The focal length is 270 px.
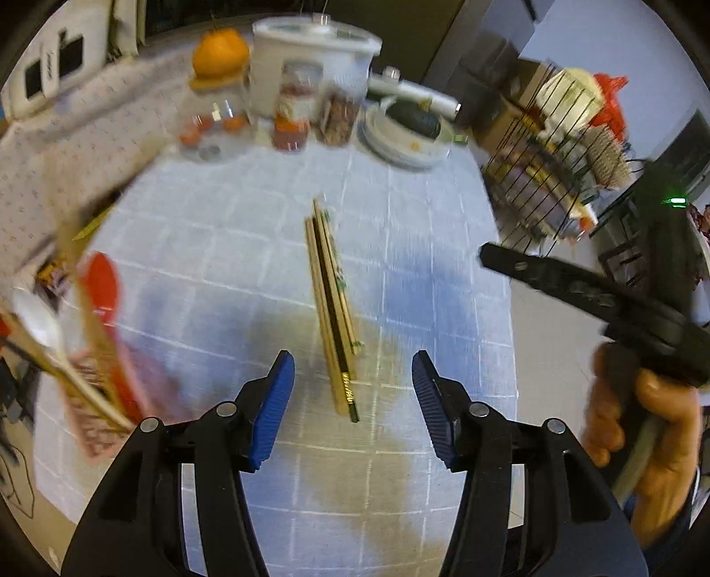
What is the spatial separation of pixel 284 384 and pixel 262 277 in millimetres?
204

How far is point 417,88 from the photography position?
42.9cm

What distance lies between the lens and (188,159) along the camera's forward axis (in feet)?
1.086

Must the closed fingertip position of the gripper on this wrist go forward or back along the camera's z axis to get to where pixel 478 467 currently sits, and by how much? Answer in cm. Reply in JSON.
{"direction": "back", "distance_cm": 7.6}

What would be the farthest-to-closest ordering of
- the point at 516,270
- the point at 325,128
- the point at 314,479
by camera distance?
1. the point at 325,128
2. the point at 314,479
3. the point at 516,270

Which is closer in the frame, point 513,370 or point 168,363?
point 168,363

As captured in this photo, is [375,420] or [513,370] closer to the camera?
[375,420]

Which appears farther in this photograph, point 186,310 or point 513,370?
point 513,370

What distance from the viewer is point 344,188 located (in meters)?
0.384

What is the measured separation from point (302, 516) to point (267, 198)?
37.4 cm

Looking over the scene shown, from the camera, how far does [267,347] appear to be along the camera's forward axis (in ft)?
0.845

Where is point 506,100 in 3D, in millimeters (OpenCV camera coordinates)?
(790, -991, 1004)

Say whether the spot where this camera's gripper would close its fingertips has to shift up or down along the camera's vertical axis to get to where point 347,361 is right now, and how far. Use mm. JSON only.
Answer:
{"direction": "down", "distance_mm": 38}

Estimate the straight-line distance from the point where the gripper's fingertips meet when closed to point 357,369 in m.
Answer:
0.151

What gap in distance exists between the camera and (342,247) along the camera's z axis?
0.336 m

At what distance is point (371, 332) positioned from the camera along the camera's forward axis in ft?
0.974

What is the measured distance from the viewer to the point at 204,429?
0.066 meters

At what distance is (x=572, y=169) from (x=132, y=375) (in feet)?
2.664

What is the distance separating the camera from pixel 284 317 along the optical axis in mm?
276

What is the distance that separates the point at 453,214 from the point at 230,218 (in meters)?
0.349

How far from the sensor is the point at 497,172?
0.590m

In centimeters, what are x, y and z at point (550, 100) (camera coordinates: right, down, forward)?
(44.1, -42.7, 37.9)

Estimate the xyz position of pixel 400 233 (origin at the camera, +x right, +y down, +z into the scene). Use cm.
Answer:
(6.5, -8.0, 37.5)

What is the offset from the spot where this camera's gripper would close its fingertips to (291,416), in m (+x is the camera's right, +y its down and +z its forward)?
(-0.060, 0.085, 0.105)

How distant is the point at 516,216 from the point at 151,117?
882 mm

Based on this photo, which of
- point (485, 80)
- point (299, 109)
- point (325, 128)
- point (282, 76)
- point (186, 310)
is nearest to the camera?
point (186, 310)

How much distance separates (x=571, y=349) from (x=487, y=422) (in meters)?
1.120
